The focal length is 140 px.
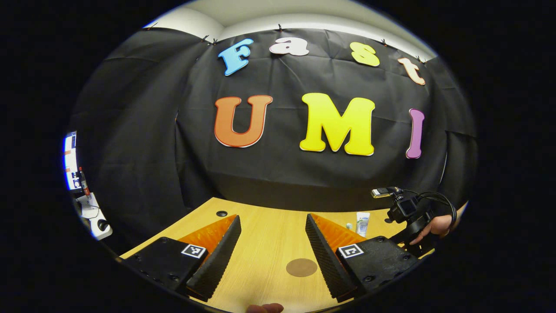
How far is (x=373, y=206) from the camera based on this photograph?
0.573 metres

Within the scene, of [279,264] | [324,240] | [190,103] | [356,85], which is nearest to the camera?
[324,240]

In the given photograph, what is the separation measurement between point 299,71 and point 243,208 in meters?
0.804

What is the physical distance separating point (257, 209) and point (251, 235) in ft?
0.645

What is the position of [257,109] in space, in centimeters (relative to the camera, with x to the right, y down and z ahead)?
(-9.1, -27.1, 60.5)

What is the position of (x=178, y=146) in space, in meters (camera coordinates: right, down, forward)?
(-0.535, -0.087, 0.612)

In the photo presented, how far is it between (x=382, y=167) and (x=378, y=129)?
0.204 m

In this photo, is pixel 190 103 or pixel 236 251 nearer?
pixel 236 251

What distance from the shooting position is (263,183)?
0.629 m

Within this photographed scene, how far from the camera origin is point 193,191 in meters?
0.670

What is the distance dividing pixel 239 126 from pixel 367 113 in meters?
0.612

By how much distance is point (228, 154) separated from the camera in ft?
2.085

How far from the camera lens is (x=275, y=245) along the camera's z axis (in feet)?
1.223

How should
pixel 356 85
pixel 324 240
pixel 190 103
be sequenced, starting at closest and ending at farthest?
pixel 324 240
pixel 356 85
pixel 190 103

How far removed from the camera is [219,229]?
4.16 inches

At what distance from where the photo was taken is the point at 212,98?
24.40 inches

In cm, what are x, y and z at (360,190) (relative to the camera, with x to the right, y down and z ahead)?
(40.0, 16.2, 57.1)

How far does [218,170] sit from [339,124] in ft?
2.023

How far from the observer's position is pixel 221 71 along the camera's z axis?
598mm

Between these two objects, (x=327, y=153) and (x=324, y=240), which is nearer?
(x=324, y=240)

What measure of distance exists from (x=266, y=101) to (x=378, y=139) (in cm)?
56.8

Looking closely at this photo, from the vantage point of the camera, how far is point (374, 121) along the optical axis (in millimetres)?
513

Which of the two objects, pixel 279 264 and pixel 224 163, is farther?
pixel 224 163
